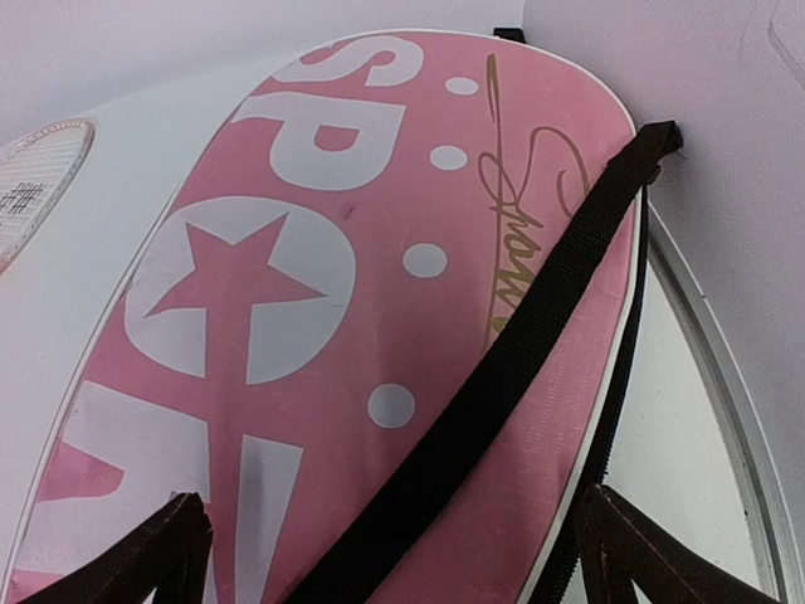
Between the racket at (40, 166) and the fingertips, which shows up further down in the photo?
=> the fingertips
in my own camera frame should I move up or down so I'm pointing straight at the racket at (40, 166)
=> up
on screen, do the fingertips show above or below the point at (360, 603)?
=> above
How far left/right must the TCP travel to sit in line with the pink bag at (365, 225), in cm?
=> left 1
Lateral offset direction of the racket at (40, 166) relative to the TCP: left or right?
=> left
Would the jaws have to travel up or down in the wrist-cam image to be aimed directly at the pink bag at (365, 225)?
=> up
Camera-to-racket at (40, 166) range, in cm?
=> 27
